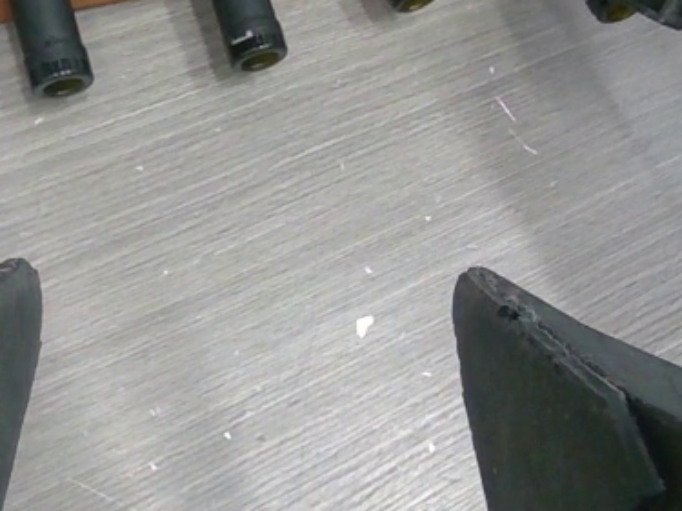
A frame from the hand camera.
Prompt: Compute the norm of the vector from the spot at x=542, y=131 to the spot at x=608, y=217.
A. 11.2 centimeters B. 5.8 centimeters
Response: B.

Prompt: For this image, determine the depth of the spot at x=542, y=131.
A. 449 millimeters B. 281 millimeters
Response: A.

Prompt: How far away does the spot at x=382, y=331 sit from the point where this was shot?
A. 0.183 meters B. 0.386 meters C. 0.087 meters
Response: B.

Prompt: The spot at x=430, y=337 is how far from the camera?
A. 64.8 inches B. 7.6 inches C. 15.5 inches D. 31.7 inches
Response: C.

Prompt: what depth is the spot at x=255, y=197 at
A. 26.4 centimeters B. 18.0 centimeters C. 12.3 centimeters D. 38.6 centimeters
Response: D.

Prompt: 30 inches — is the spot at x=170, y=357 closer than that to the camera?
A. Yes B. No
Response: A.

